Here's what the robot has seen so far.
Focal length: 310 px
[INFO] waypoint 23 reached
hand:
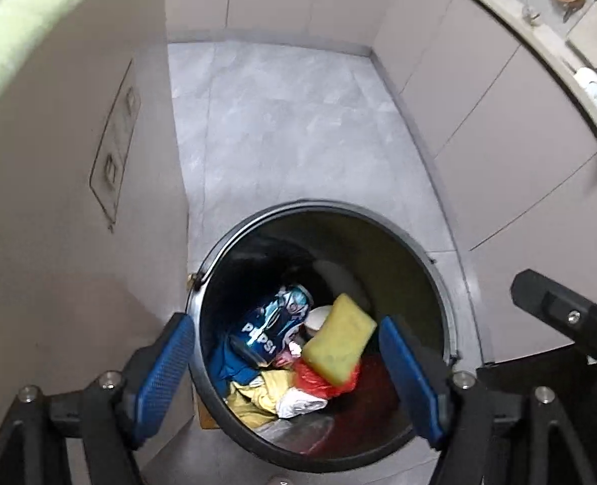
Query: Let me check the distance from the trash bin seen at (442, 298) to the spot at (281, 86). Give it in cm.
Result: 140.5
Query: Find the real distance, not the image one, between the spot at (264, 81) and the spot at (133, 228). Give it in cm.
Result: 128.8
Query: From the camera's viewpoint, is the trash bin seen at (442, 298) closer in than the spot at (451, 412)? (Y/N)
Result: N
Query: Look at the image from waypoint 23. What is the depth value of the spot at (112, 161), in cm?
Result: 27.8
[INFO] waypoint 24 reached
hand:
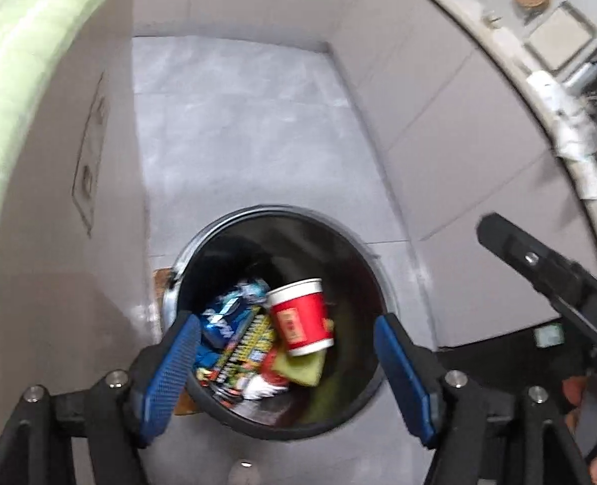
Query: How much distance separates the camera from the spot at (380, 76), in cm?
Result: 130.2
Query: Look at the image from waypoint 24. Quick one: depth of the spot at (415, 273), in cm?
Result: 127.1
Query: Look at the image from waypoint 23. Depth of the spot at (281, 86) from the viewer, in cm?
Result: 139.1
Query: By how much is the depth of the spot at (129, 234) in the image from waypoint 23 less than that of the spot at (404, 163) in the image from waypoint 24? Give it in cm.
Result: 91.8
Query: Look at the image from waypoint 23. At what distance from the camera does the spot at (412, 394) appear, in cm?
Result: 8.4
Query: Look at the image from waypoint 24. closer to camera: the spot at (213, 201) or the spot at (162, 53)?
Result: spot at (213, 201)
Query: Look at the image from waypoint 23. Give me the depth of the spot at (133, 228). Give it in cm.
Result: 37.0
